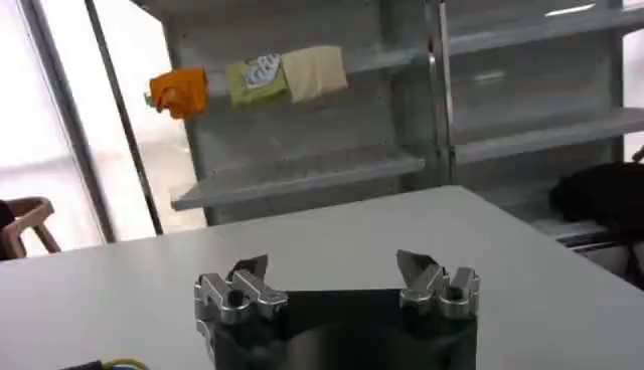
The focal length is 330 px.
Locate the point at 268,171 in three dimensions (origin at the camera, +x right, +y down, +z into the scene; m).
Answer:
(-0.236, -0.081, 1.362)

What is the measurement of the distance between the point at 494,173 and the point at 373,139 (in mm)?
570

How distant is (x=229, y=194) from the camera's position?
3.773 ft

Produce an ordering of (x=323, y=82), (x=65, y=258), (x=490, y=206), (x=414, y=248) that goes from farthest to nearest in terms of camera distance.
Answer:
(x=323, y=82) → (x=65, y=258) → (x=490, y=206) → (x=414, y=248)

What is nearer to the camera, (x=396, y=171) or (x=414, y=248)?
(x=414, y=248)

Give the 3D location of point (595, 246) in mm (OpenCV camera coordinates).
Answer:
(923, 190, 1130)

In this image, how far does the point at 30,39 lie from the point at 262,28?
118.1 cm

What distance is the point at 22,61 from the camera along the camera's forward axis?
5.371 ft

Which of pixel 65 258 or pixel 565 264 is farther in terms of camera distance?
pixel 65 258

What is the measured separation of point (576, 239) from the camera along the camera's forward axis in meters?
1.162

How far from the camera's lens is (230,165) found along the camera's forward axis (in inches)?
59.62

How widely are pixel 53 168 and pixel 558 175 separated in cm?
255.1

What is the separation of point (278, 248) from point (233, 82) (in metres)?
0.761

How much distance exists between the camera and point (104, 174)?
176.7 cm

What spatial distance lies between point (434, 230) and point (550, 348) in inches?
9.15

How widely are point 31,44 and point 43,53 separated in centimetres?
7.6

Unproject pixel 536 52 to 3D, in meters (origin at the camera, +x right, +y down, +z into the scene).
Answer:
(0.907, -0.595, 1.418)

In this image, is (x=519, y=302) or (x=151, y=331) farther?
(x=151, y=331)

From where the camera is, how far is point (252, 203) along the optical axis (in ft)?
5.039

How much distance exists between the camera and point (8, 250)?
127.3 cm

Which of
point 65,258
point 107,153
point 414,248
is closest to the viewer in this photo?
point 414,248

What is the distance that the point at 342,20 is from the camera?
4.580ft

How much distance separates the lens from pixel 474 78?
1444 millimetres
